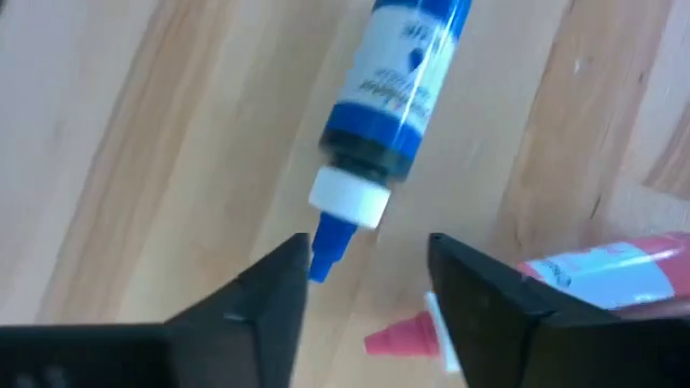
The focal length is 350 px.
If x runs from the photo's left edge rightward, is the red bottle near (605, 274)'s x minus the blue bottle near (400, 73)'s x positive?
yes
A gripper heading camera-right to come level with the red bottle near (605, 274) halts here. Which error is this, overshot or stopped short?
stopped short
